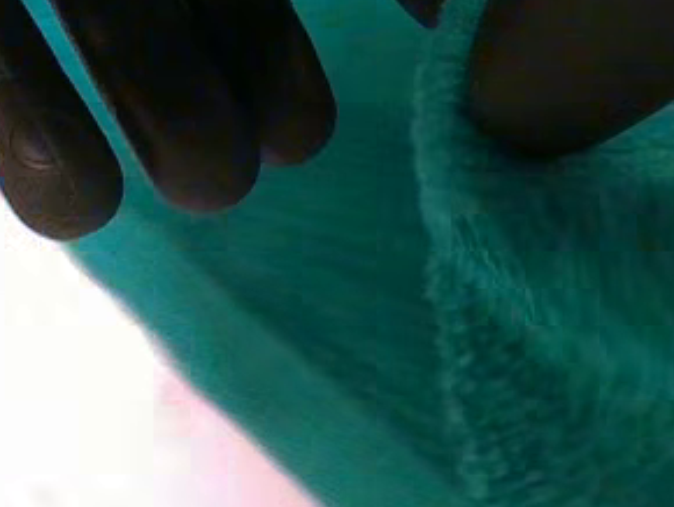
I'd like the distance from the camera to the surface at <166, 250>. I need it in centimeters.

19.9 centimeters.

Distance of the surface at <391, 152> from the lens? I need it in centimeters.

19.1 centimeters.

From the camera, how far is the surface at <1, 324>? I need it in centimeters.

22.3 centimeters.

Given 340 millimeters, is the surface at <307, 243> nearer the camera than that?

Yes.

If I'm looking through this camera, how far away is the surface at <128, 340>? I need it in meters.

0.203 meters.

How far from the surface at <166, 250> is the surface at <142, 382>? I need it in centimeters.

2.9 centimeters.

